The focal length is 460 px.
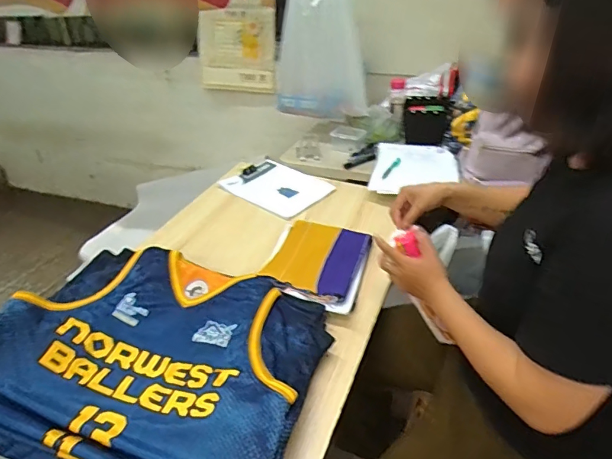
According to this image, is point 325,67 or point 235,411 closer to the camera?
point 235,411

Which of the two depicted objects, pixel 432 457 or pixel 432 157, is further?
pixel 432 157

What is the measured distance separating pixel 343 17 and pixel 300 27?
13.5cm

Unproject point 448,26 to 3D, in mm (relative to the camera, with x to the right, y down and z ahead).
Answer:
(487, -695, 1586)

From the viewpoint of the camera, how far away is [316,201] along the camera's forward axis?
4.295ft

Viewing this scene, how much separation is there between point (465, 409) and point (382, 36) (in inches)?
53.12

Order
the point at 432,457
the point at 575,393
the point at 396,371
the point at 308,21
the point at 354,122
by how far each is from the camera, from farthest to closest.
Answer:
the point at 354,122
the point at 308,21
the point at 396,371
the point at 432,457
the point at 575,393

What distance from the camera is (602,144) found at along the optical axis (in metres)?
0.56

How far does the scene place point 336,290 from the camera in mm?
963

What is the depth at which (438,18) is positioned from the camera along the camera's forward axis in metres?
1.59

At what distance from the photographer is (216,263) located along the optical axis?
1123 mm

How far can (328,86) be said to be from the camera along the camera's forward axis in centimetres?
144.3

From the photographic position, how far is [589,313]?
22.39 inches

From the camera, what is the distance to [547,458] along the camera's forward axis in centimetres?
70.3

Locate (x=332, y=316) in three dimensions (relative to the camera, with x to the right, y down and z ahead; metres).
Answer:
(0.052, 0.171, 0.911)

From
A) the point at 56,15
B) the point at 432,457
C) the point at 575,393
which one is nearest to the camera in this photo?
the point at 575,393

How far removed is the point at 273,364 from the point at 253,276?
204 millimetres

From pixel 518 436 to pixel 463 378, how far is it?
0.11 meters

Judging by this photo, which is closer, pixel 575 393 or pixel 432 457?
pixel 575 393

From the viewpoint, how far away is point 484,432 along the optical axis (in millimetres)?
744

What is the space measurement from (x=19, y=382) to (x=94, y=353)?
4.52 inches

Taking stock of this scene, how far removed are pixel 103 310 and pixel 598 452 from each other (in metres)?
0.82

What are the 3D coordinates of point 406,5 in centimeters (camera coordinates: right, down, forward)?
(34.6, -77.1, 159.1)
